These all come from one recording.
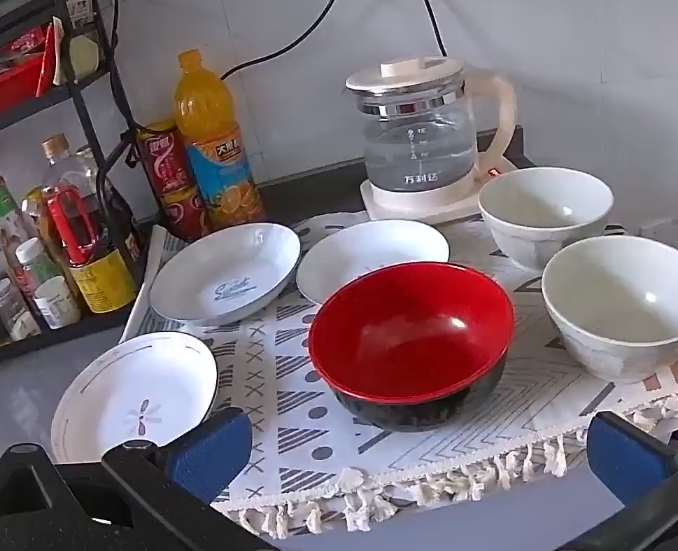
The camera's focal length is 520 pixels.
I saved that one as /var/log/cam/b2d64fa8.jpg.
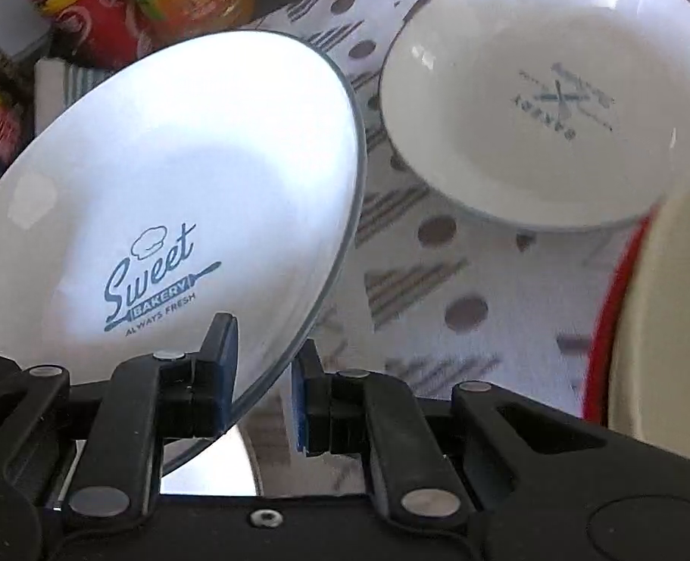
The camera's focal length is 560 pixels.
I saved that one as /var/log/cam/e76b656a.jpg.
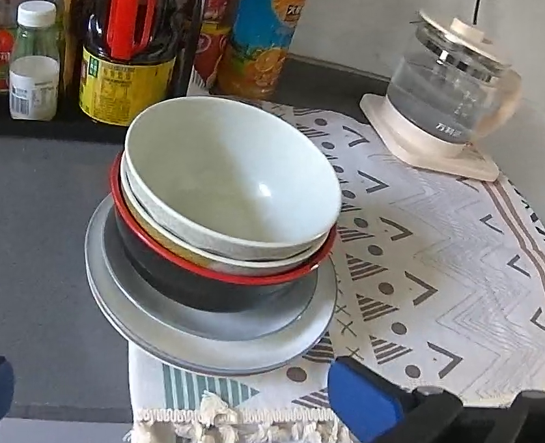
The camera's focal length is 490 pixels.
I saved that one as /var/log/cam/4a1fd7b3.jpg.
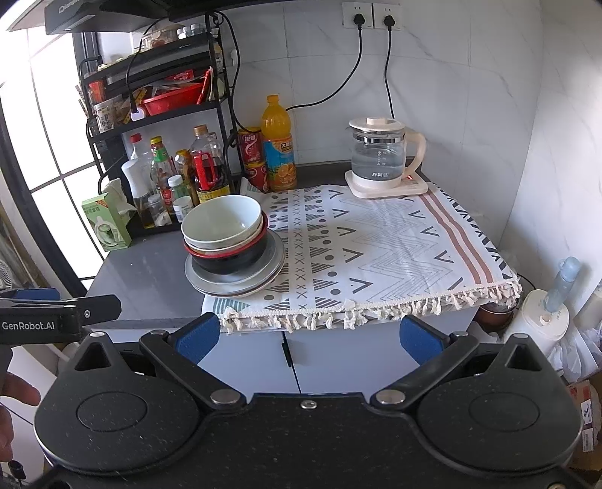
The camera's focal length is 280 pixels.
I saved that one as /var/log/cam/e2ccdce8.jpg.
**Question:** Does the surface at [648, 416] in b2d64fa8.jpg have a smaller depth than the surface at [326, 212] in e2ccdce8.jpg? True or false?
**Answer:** True

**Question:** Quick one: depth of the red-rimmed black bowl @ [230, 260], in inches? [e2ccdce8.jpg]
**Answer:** 18.4 inches

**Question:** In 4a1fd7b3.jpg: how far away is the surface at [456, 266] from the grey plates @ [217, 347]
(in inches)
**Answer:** 13.6 inches

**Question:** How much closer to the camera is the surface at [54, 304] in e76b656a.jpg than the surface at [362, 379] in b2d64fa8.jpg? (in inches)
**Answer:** 9.3 inches

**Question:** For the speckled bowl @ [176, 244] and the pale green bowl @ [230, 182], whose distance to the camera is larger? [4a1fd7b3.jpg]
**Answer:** The pale green bowl

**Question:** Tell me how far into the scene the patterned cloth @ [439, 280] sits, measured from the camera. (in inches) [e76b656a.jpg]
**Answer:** 9.5 inches

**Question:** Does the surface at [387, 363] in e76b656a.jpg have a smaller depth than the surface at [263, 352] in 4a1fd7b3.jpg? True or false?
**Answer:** True

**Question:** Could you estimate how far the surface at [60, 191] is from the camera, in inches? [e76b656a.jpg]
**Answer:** 8.5 inches

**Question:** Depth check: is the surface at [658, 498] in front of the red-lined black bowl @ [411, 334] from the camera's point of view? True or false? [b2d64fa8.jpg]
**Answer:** True

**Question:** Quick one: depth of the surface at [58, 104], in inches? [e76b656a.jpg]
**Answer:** 12.6 inches

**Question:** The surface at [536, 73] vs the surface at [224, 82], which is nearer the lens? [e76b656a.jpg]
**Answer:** The surface at [224, 82]

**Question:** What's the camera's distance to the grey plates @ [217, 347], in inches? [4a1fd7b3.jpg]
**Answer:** 12.4 inches

